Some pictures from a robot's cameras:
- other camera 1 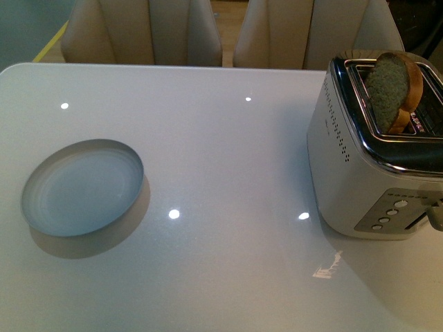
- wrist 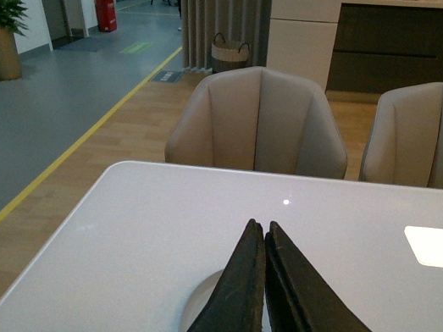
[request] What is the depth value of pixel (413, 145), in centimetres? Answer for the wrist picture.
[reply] 88.1
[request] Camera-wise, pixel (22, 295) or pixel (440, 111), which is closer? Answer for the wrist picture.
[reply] pixel (22, 295)
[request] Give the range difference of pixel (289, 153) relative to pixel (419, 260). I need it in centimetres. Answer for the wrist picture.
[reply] 37.1
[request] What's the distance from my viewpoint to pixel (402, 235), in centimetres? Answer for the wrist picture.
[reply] 62.0
